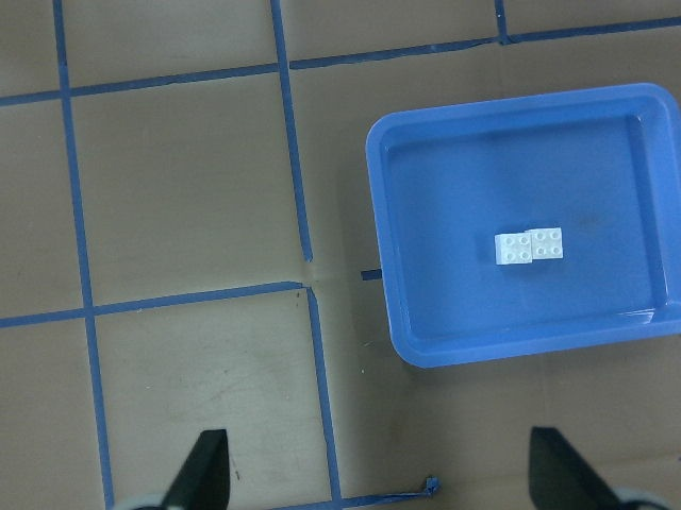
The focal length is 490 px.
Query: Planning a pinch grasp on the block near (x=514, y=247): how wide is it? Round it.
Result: About 4 cm.
